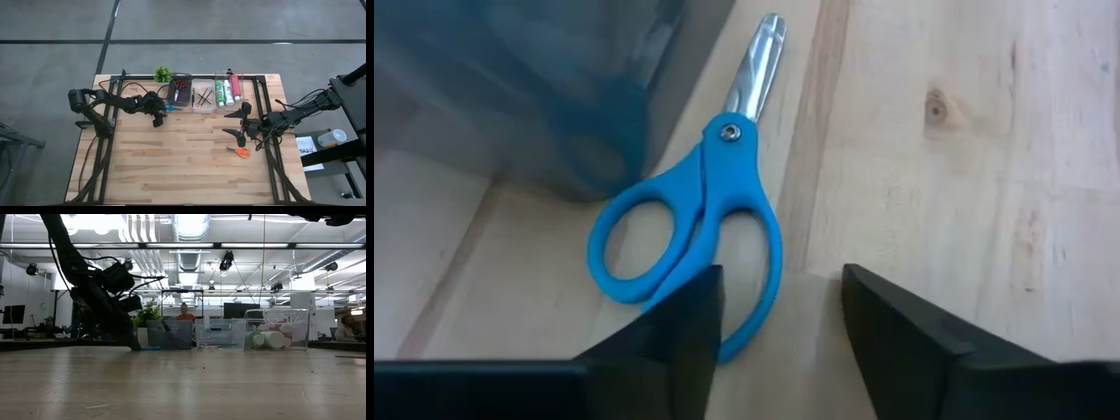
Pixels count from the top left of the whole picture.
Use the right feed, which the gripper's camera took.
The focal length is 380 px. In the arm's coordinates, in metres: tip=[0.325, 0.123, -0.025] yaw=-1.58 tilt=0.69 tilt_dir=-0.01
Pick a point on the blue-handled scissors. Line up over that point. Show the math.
Blue-handled scissors: pixel (704, 222)
Spot straight below the gripper: (784, 280)
Gap right in the image ≈ -0.023 m
Gap up in the image ≈ 0.014 m
Image right, in the arm's axes = (cos(yaw), sin(yaw)) = (cos(-1.58), sin(-1.58)) = (-0.009, -1.000)
Image up, in the arm's axes = (-sin(yaw), cos(yaw)) = (1.000, -0.009)
Move = gap right × image right + gap up × image up = -0.023 × (-0.009, -1.000) + 0.014 × (1.000, -0.009) = (0.014, 0.023) m
Goal = tip + move = (0.325, 0.123) + (0.014, 0.023) = (0.339, 0.146) m
Distance to move = √(0.014² + 0.023²) = 0.027 m
Lined up to begin with (within 0.02 m)? 0.027 ≥ 0.02, so no
